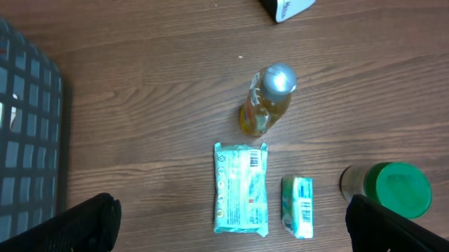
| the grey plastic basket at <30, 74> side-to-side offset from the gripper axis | left by 9.1 in |
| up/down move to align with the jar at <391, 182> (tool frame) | down by 4.1 in |
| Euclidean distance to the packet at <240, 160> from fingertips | 9.1 in |
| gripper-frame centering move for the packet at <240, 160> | right by 0.9 in, down by 4.5 in |
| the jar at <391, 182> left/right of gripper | right |
